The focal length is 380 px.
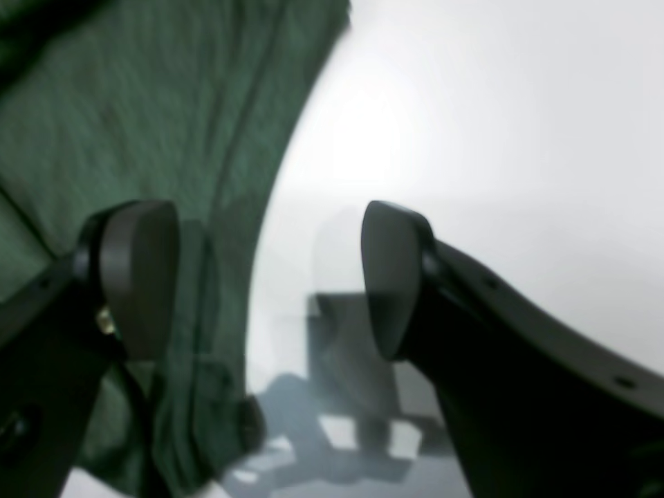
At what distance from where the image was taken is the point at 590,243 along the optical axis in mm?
127

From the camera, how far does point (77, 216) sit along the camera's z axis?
0.128 m

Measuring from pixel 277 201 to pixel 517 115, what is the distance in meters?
0.082

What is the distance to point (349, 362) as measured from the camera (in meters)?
0.142

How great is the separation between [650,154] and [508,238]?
0.045 meters

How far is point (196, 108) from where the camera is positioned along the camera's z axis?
0.137 metres

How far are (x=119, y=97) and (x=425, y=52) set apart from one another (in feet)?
0.370

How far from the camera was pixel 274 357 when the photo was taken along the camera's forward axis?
145 mm

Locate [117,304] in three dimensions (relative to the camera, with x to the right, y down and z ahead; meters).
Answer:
(-0.045, 0.012, 0.075)

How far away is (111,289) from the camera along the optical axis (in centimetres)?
7.4

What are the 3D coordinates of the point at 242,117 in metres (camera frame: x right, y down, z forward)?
(-0.033, -0.048, 0.135)

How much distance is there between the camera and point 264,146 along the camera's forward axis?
0.444ft

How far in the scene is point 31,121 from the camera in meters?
0.143

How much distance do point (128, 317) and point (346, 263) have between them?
78 mm

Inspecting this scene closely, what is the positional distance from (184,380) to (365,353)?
0.241ft

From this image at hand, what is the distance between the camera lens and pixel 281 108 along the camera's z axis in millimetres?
133

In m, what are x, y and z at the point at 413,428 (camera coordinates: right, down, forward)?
(0.029, 0.066, 0.143)

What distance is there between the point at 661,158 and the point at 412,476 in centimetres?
13.2
